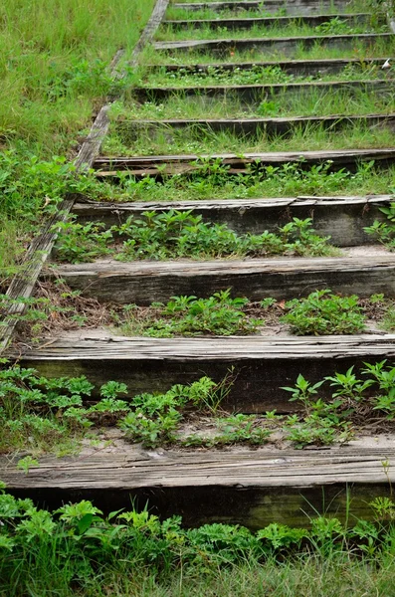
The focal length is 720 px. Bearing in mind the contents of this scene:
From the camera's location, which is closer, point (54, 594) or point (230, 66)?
point (54, 594)

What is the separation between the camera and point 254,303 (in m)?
3.05

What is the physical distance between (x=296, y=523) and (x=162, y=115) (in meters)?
3.23

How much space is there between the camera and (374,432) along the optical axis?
92.4 inches

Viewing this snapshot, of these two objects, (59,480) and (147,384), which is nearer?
(59,480)

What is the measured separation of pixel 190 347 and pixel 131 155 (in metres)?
1.88

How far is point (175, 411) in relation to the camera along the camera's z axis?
2.41m

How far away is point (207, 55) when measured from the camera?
5.81 meters

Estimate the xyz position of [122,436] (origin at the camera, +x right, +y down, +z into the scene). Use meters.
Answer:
(-0.25, 0.46, 2.39)

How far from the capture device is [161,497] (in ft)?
6.82

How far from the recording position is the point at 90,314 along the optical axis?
303 cm

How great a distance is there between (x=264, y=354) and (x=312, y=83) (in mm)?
3012

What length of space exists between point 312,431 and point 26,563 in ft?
3.14

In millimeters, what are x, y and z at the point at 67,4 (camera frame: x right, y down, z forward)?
(-1023, -2308, 5668)

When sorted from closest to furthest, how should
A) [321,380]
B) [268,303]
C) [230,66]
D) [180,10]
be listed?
[321,380] < [268,303] < [230,66] < [180,10]

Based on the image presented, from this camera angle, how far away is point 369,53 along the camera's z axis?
5.52 meters

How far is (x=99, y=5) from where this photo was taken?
5.98m

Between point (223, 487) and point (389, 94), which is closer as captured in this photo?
point (223, 487)

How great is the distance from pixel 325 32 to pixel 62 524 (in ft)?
17.4

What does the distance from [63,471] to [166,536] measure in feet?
1.29

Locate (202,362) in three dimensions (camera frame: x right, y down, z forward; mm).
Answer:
(18, 227, 2557)

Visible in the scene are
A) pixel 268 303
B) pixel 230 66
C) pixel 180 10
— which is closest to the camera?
pixel 268 303

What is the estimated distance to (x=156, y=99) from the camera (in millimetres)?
5023
